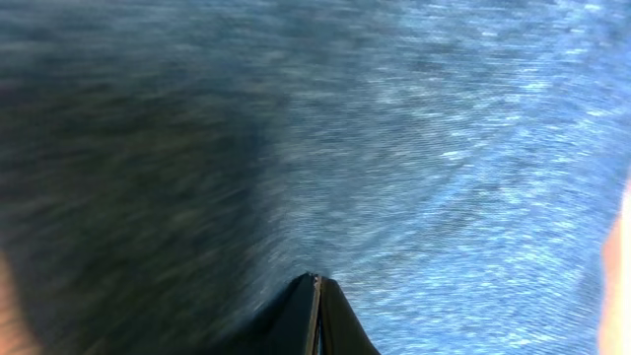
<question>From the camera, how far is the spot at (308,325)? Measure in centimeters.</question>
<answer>6.5 cm</answer>
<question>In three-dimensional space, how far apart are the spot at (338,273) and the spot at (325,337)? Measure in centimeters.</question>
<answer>3.6 cm</answer>
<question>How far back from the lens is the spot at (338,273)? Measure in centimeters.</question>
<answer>9.8 cm</answer>
